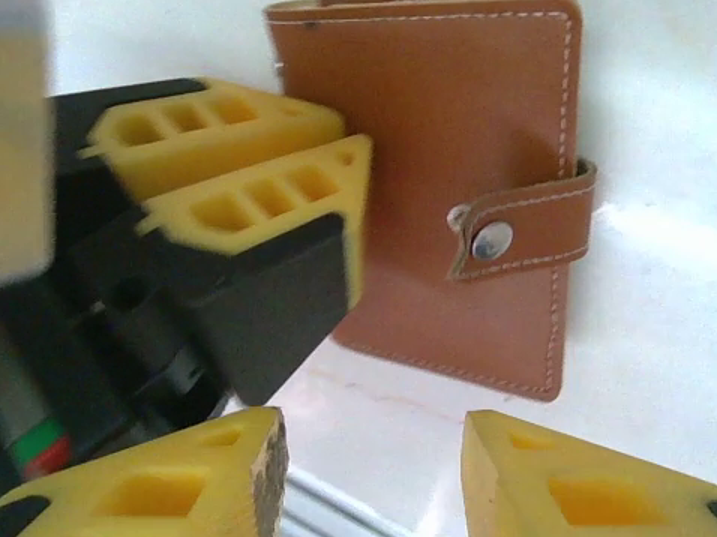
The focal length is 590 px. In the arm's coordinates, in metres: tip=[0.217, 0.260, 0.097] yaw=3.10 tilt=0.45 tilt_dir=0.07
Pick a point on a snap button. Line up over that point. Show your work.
Snap button: at (491, 243)
Spot straight below the gripper: (467, 280)
Error right in the picture ≈ 0.004 m
Error up in the picture ≈ 0.009 m
Picture right, in the arm's axes = (cos(yaw), sin(yaw)) = (cos(3.10), sin(3.10)) = (-0.999, 0.042)
Picture up, in the arm's axes = (-sin(yaw), cos(yaw)) = (-0.042, -0.999)
Move = error right × picture right + error up × picture up = 0.004 × (-0.999, 0.042) + 0.009 × (-0.042, -0.999) = (-0.004, -0.009) m
Goal = tip + move = (0.217, 0.260) + (-0.004, -0.009) = (0.213, 0.251) m
Length of the move = √((-0.004)² + (-0.009)²) = 0.010 m
Lined up before moving (within 0.02 m)? 0.010 < 0.02, so yes
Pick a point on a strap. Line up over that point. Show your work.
Strap: at (524, 228)
Spot straight below the gripper: (467, 280)
Error right in the picture ≈ 0.010 m
Error up in the picture ≈ 0.011 m
Picture right, in the arm's axes = (cos(yaw), sin(yaw)) = (cos(3.10), sin(3.10)) = (-0.999, 0.042)
Picture up, in the arm's axes = (-sin(yaw), cos(yaw)) = (-0.042, -0.999)
Move = error right × picture right + error up × picture up = 0.010 × (-0.999, 0.042) + 0.011 × (-0.042, -0.999) = (-0.010, -0.011) m
Goal = tip + move = (0.217, 0.260) + (-0.010, -0.011) = (0.207, 0.249) m
Length of the move = √((-0.010)² + (-0.011)²) = 0.015 m
Lined up before moving (within 0.02 m)? 0.015 < 0.02, so yes
